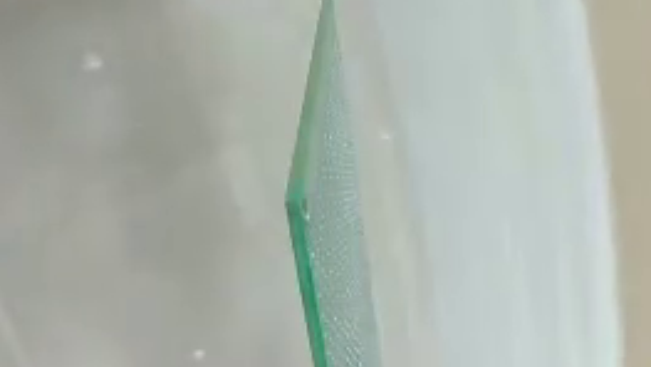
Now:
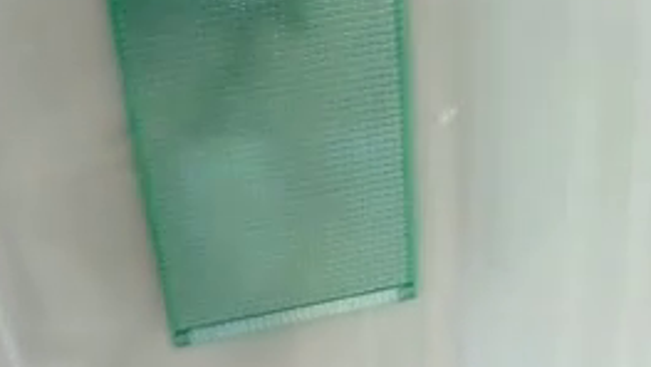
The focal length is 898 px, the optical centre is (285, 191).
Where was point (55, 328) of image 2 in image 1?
[70, 363]
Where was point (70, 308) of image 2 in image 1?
[80, 344]
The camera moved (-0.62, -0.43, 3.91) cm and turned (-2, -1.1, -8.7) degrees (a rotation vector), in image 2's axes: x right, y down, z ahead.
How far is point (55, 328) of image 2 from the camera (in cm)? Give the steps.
Match in image 1: (70, 363)
Lens distortion: too large to triangulate
Depth ≈ 27.4 cm
